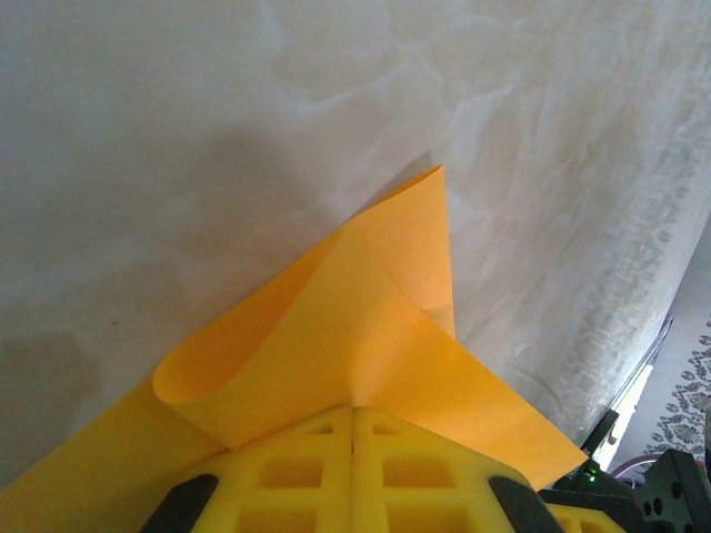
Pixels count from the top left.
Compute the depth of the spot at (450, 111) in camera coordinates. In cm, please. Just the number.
8.1
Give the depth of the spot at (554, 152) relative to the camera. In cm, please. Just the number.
12.1
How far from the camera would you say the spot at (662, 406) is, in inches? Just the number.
24.2
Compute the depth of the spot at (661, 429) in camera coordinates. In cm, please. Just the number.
62.6
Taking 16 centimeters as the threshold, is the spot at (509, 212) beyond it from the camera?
No.
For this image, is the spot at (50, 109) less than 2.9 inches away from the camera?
Yes.
